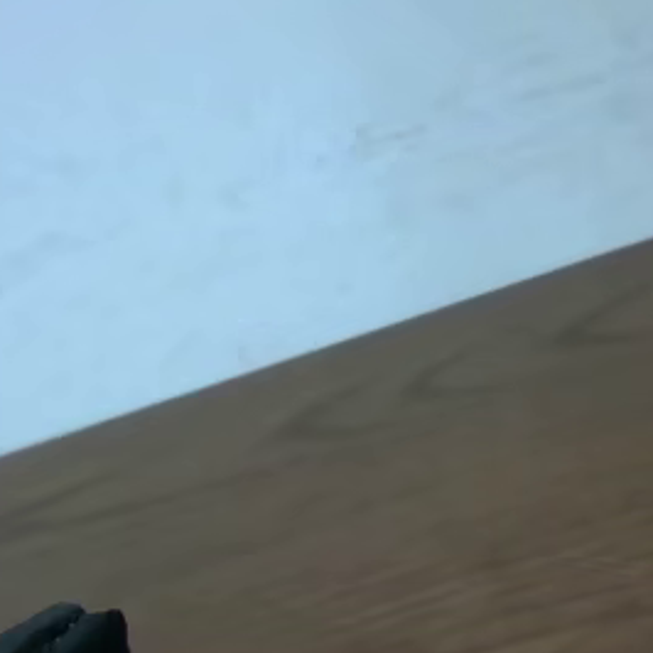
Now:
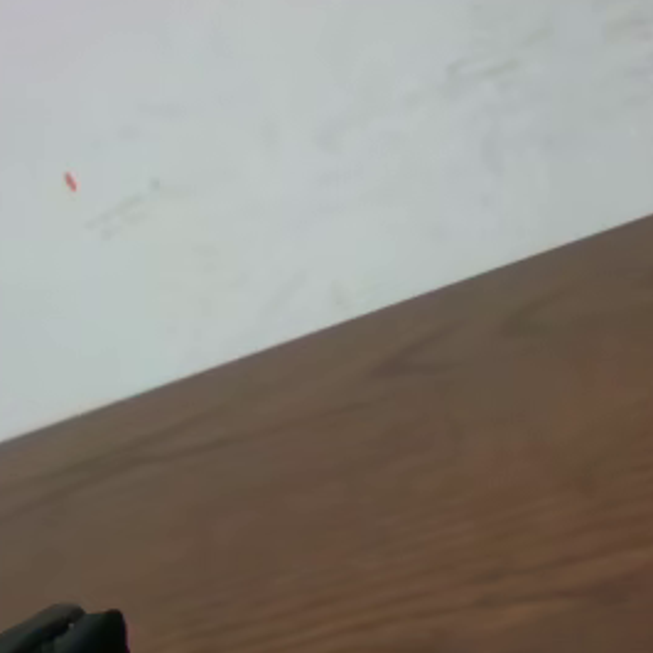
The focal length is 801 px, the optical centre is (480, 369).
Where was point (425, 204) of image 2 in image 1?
[330, 261]
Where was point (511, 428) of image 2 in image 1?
[420, 503]
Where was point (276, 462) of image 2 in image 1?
[181, 534]
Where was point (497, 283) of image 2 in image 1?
[401, 339]
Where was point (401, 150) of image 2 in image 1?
[306, 209]
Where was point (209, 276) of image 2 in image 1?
[105, 330]
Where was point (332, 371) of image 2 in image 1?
[236, 431]
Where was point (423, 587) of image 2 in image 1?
out of view
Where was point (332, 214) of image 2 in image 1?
[235, 270]
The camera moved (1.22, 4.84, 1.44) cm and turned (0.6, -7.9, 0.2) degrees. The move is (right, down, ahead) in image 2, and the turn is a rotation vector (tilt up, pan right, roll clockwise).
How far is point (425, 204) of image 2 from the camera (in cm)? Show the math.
Match in image 1: (330, 261)
Lens distortion: small
Without the rotation = (330, 261) rotated by (-0.6, 7.9, -0.2) degrees = (442, 272)
Shift in y = 272 − 204 = 68 px
Pixels from centre = 272 − 369 = -97 px
Depth = (focal length × move down − pixels from centre × move ahead) / shift = (801 × 4.84 − (-97) × 1.44) / 68 = (3876.84 − (-139.68)) / 68 = 4016.52 / 68 = 59.1 cm
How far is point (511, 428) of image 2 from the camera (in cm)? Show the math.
Match in image 1: (420, 503)
Lens distortion: small
Without the rotation = (420, 503) rotated by (-0.6, 7.9, -0.2) degrees = (531, 512)
Shift in y = 512 − 428 = 84 px
Pixels from centre = 512 − 369 = 143 px
Depth = (focal length × move down − pixels from centre × move ahead) / shift = (801 × 4.84 − 143 × 1.44) / 84 = (3876.84 − 205.92) / 84 = 3670.92 / 84 = 43.7 cm
